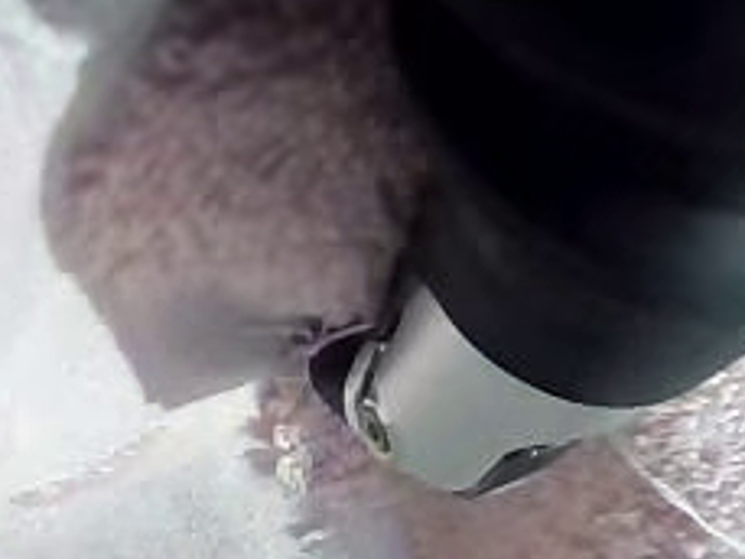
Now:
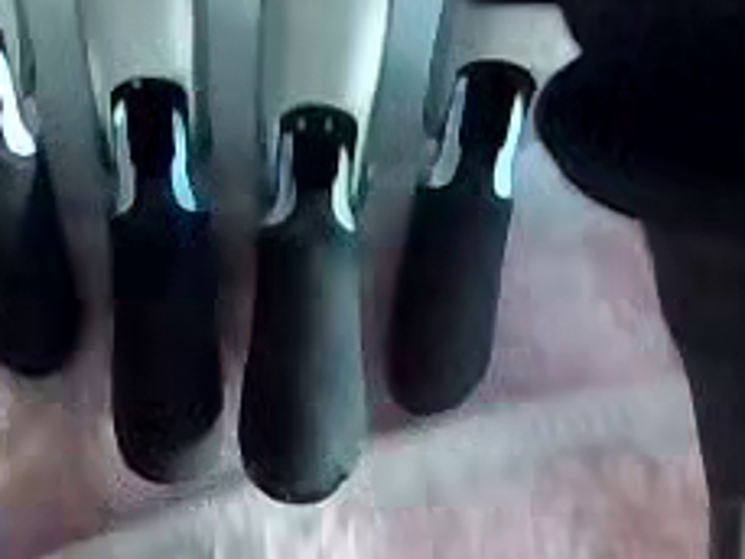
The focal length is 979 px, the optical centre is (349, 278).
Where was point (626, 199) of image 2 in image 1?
on the gripper
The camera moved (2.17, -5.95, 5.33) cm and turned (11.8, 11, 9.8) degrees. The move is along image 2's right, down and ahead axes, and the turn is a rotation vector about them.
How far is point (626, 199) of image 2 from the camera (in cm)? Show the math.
Same point in image 1: it moves with the camera, so can't triangulate
Depth by eye: about 5.7 cm
